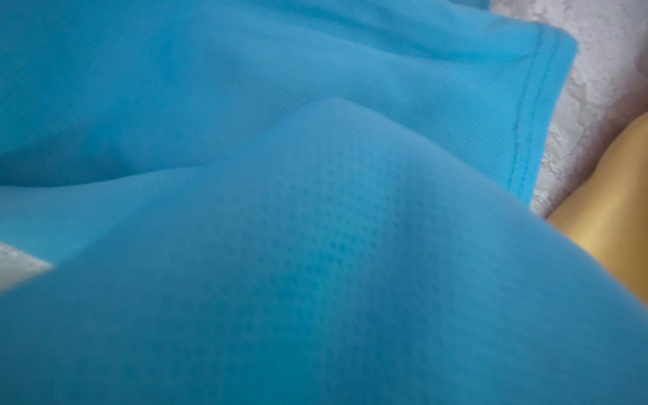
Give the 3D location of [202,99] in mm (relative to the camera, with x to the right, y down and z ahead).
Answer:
(-51, -40, 97)

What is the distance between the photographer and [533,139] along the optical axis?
123 millimetres

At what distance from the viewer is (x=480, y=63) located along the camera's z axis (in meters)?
0.109

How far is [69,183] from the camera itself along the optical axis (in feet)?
0.316

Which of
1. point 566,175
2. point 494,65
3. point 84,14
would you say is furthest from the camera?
point 566,175

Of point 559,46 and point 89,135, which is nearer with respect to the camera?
point 89,135

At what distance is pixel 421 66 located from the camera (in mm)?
102

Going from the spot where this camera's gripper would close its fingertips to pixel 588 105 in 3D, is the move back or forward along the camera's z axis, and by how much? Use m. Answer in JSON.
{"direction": "forward", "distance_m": 0.041}

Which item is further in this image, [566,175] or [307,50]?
[566,175]

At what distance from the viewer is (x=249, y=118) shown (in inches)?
3.86

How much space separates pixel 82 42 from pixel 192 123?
0.163 feet

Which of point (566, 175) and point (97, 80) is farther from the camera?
point (566, 175)

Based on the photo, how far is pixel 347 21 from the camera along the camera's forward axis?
0.099 metres

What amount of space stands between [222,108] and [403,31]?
0.085 m

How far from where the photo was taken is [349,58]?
0.324 ft

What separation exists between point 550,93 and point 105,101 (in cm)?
21.5

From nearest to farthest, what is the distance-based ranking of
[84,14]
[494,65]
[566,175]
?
[84,14] < [494,65] < [566,175]

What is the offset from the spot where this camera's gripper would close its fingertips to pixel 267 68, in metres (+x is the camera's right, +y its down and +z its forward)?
(-0.022, -0.103, 0.002)

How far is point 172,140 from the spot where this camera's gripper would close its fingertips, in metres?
0.098

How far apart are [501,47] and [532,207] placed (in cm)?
9.7

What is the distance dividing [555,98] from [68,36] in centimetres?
23.0

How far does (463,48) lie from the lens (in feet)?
0.342

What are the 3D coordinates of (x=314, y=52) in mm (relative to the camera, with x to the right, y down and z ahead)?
(-3, -59, 98)

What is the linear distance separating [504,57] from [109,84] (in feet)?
0.589

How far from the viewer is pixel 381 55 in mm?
100

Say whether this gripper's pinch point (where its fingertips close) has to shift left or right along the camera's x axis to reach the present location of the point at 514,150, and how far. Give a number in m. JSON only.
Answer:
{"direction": "right", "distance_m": 0.098}

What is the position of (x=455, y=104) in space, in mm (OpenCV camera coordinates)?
(61, -40, 104)
